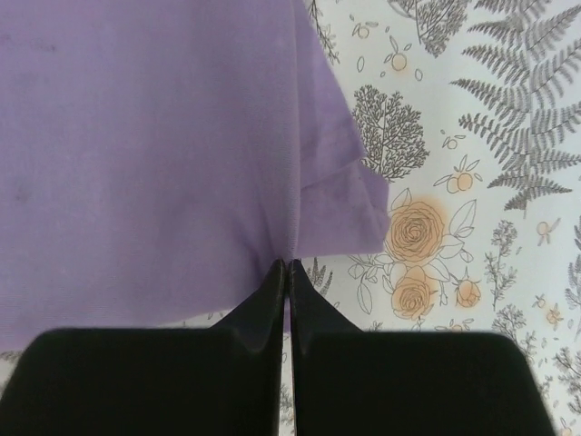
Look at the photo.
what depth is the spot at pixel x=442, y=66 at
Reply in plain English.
Estimated at 203 mm.
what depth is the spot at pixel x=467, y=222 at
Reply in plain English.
Estimated at 221 mm.
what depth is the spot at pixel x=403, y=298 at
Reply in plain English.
Estimated at 222 mm.
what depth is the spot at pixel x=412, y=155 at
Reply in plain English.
Estimated at 208 mm.
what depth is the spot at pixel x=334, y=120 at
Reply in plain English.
Estimated at 188 mm.
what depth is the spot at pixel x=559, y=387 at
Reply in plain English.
Estimated at 254 mm.
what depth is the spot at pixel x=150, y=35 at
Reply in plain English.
Around 161 mm.
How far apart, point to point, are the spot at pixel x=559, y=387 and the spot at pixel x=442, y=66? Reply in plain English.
Around 239 mm, point to point.
